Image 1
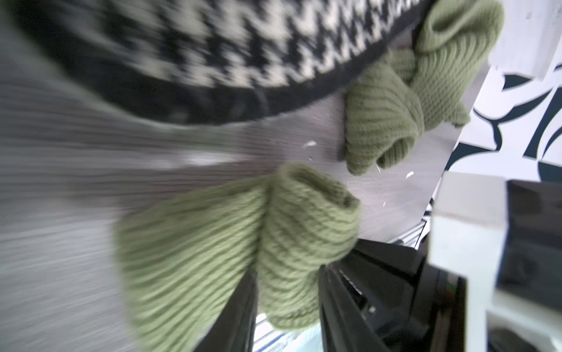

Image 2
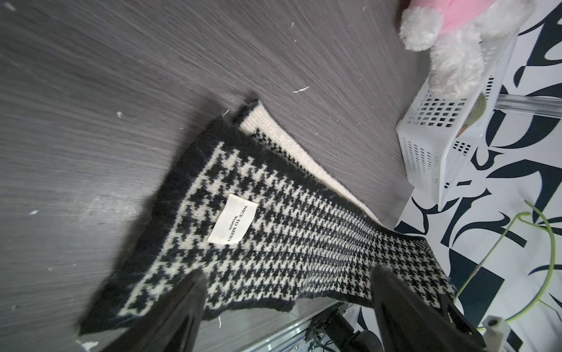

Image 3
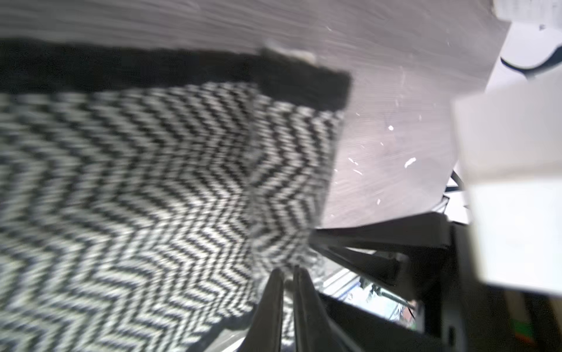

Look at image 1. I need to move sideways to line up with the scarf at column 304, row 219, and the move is 1.0 cm to the right.
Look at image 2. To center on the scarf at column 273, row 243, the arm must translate left.
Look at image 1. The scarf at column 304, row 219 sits 10.9 cm from the camera.
